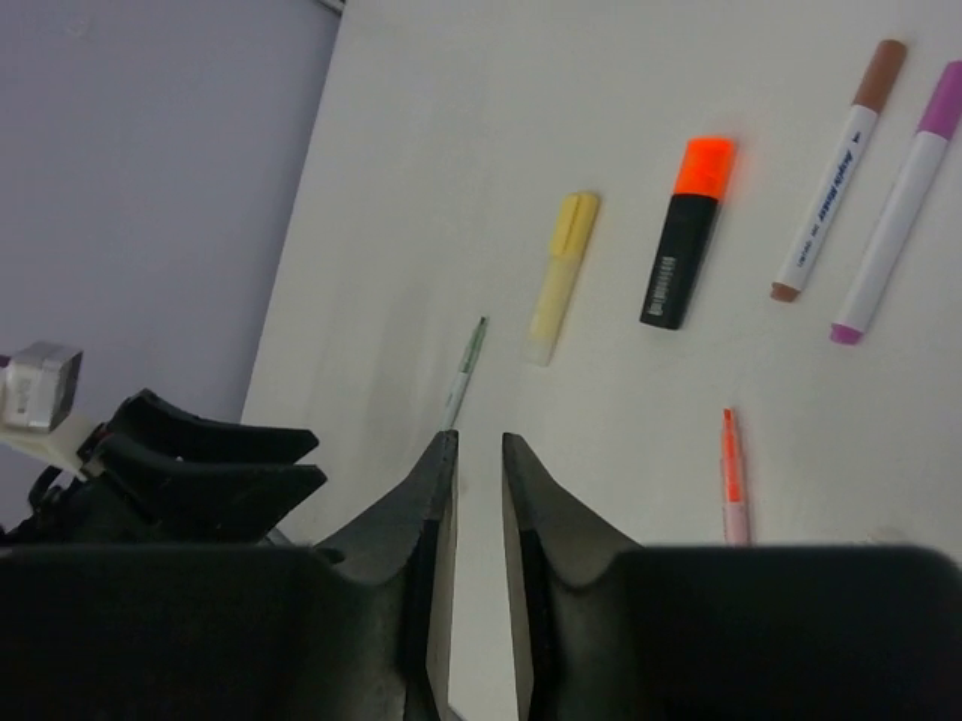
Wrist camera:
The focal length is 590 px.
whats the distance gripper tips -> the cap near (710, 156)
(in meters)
0.244 m
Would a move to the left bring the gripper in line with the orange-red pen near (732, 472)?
No
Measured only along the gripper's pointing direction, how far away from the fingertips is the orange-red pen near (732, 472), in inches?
2.4 in
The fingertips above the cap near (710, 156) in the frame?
No
